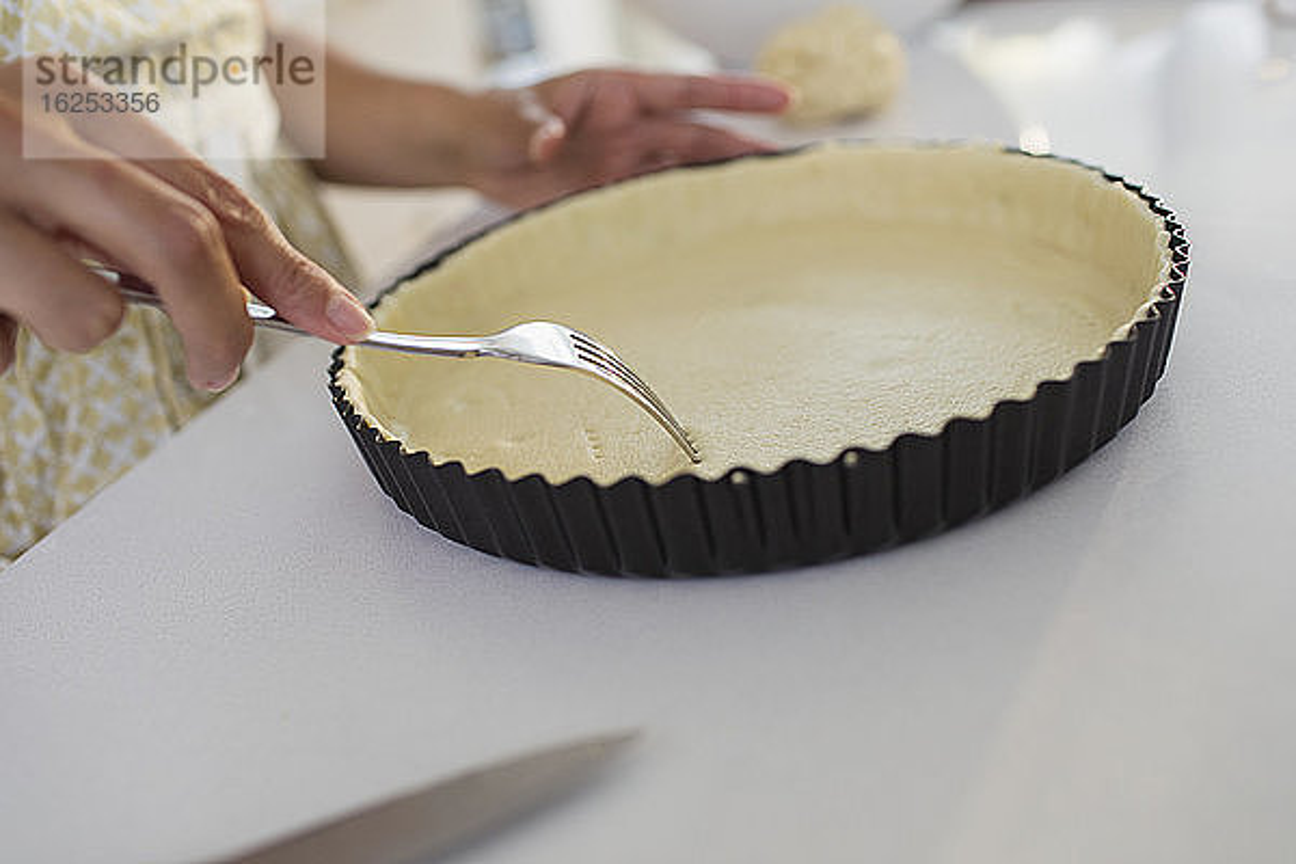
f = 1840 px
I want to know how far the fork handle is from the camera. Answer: approx. 55.4 centimetres
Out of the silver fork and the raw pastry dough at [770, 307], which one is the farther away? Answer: the raw pastry dough
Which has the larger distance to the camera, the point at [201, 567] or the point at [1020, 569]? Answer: the point at [201, 567]
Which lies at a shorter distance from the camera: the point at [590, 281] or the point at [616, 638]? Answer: the point at [616, 638]
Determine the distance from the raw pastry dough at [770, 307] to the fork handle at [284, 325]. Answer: approx. 18.3 centimetres
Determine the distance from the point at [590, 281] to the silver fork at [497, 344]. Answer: approx. 15.0 centimetres
